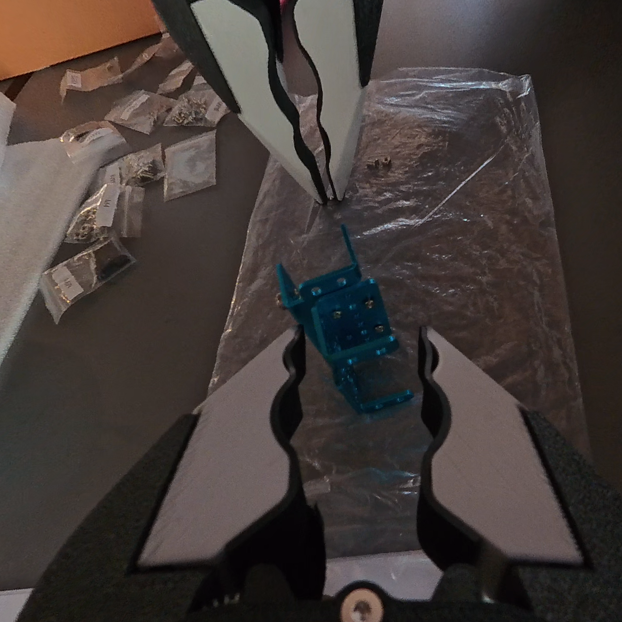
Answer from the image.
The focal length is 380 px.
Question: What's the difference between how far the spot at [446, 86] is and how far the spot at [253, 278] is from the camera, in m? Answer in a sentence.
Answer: The gap is 0.04 meters.

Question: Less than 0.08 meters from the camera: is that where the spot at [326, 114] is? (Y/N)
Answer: N.

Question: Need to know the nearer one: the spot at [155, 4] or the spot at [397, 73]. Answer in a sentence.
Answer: The spot at [155, 4] is nearer.

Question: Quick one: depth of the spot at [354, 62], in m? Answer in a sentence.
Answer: That's 0.18 meters.

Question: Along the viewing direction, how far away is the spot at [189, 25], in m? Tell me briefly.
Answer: Maybe 0.18 meters.

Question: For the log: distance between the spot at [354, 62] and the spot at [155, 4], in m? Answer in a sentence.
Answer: It comes to 0.08 meters.

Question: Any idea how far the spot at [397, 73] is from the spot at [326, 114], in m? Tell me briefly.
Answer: Around 0.13 meters.

